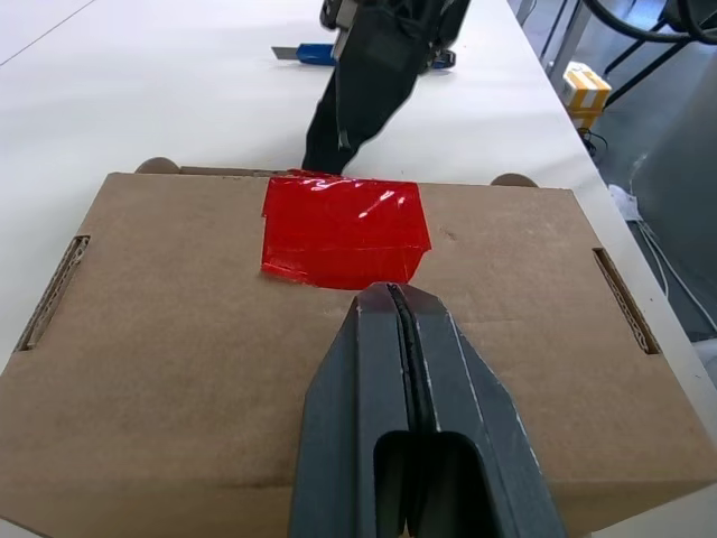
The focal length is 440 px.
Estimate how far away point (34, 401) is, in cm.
8.7
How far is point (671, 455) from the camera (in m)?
0.089
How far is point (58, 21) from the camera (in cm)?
33.6
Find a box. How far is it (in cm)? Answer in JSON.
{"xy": [160, 370], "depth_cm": 9.2}
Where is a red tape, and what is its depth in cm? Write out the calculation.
Pixel: (337, 232)
Opposite edges: (266, 223), (430, 241)
Span in pixels = √((430 − 266)² + (241 − 223)²) = 165 px
Actual span ≈ 4.6 cm
Depth = focal length × actual span ÷ span in pixels = 440 × 4.6 ÷ 165 = 12.3 cm
